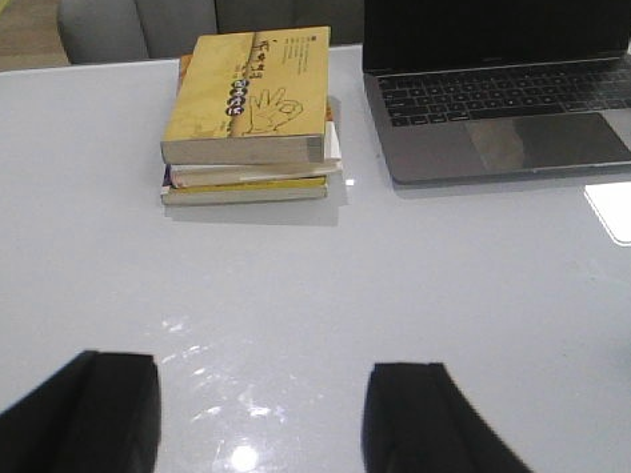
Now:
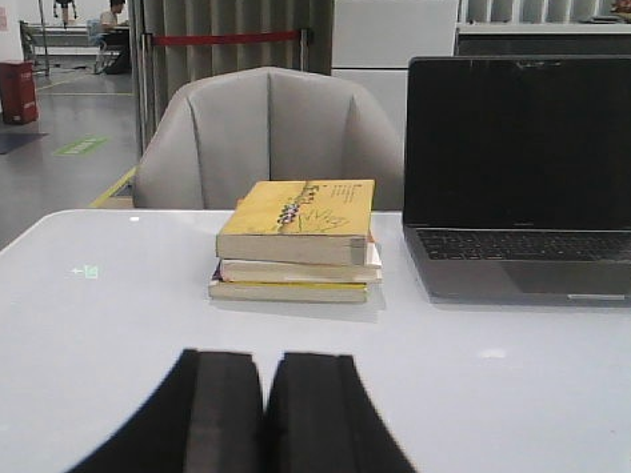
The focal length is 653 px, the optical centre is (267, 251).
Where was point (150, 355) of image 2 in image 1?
[110, 296]
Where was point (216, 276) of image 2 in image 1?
[167, 181]
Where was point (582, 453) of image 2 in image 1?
[534, 385]
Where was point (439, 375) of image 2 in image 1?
[401, 294]
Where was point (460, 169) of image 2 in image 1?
[426, 3]
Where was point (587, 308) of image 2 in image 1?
[551, 182]
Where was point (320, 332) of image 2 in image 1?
[282, 245]
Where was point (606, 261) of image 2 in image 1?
[575, 112]
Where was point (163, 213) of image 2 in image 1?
[98, 72]
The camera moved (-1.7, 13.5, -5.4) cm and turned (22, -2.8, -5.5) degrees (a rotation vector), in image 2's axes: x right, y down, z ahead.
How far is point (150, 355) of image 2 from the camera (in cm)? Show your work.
In image 1: (110, 296)
Lens distortion: small
With the camera's turn undone = (110, 296) rotated by (-22, 2.8, 5.5) degrees = (113, 550)
Parallax in y = 550 − 355 = 195 px
Pixels from centre = 550 − 251 = 299 px
Depth = (focal length × move down − pixels from centre × move ahead) / parallax = (653 × 13.5 − 299 × (-5.4)) / 195 = (8815.5 − (-1614.6)) / 195 = 10430.1 / 195 = 53.5 cm
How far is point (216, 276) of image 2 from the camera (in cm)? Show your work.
In image 1: (167, 181)
Lens distortion: small
With the camera's turn undone = (167, 181) rotated by (-22, 2.8, 5.5) degrees = (192, 428)
Parallax in y = 428 − 276 = 152 px
Pixels from centre = 428 − 251 = 177 px
Depth = (focal length × move down − pixels from centre × move ahead) / parallax = (653 × 13.5 − 177 × (-5.4)) / 152 = (8815.5 − (-955.8)) / 152 = 9771.3 / 152 = 64.3 cm
